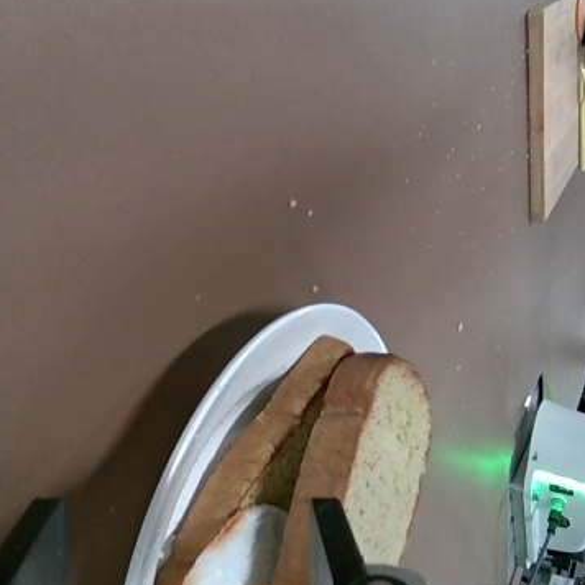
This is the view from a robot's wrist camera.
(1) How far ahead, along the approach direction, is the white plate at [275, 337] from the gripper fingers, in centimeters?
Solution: About 8.5 cm, forward only.
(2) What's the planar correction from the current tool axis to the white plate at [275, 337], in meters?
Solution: It's 0.029 m to the right and 0.035 m up in the gripper's frame.
